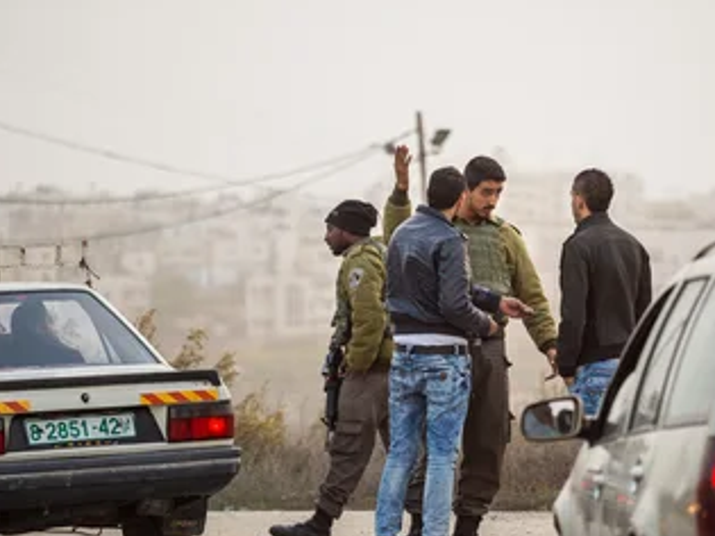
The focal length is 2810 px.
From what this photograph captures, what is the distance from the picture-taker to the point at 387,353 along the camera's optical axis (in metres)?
16.3

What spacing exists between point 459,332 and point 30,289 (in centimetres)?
263

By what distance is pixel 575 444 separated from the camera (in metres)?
23.8

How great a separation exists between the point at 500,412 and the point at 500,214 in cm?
118

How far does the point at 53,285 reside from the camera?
52.7 feet

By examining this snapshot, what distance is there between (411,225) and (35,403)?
2181 millimetres

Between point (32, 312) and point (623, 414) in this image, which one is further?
point (32, 312)

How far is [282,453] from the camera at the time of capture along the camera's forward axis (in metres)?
27.4

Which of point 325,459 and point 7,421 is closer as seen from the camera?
point 7,421

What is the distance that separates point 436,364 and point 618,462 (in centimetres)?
669

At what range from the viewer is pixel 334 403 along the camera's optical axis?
648 inches

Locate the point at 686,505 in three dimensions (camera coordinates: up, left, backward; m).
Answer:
(-0.60, -0.83, -7.06)

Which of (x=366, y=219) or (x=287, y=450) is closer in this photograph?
(x=366, y=219)

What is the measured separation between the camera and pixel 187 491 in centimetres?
1477

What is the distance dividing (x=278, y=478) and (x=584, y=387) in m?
9.72

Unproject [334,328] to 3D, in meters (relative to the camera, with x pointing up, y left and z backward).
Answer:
(-0.36, 0.13, -16.65)

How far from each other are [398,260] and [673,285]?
6390 millimetres

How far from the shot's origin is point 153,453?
14.7 meters

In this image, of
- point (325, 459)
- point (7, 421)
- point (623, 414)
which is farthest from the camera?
point (325, 459)

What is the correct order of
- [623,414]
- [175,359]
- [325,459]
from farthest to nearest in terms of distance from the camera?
[175,359], [325,459], [623,414]

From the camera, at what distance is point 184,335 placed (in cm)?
3109

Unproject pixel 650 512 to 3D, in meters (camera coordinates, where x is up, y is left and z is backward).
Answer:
(-0.64, -0.77, -7.37)

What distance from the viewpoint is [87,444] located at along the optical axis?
14607mm
